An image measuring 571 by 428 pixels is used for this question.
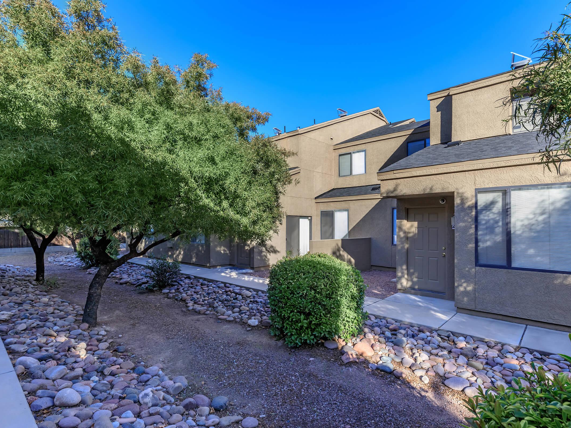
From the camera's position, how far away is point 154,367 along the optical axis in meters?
4.05

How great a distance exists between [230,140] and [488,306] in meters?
6.66

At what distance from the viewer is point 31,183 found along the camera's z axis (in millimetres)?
4047

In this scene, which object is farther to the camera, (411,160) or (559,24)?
(411,160)

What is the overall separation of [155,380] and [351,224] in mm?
10342

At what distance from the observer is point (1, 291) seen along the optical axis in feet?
23.1

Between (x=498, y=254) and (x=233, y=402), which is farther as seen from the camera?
(x=498, y=254)

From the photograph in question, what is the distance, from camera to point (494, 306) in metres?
5.70

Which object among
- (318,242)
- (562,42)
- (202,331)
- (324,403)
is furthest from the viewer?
(318,242)

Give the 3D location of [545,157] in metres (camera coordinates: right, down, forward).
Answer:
(4.32, -0.94, 4.71)

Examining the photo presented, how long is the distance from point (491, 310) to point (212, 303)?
20.1ft

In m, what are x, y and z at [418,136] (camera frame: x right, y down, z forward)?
(5.57, -3.26, 12.03)

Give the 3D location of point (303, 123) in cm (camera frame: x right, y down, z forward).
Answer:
(96, -478, 1540)

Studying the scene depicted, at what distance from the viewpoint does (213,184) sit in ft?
20.1

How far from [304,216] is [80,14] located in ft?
32.5

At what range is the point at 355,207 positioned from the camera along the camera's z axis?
12741 millimetres

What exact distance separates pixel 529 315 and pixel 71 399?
7.10m

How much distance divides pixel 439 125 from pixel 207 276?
29.8 feet

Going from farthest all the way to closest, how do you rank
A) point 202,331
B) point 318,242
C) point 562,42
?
point 318,242 → point 202,331 → point 562,42

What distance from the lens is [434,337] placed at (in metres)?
4.95

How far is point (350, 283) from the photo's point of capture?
4810 mm

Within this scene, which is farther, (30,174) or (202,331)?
(202,331)

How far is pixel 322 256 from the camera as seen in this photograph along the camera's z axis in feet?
17.7
